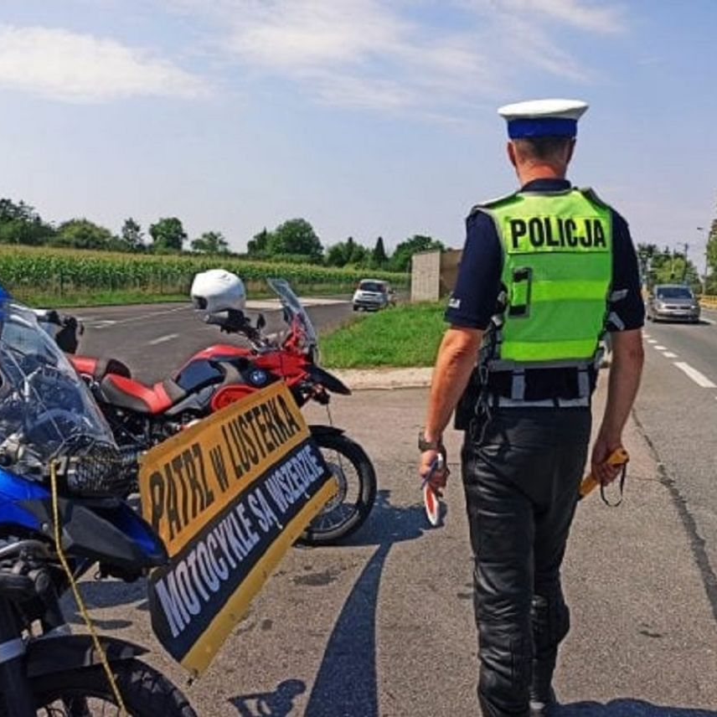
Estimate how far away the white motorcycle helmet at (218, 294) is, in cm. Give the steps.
Edges: (190, 292), (246, 292)
Real size ≈ 36.0 cm
Size in pixels = 246 − 190 = 56 px
Focal length ≈ 920 px
Distance = focal length × real size ÷ size in pixels = 920 × 36.0 ÷ 56 = 591.4 cm
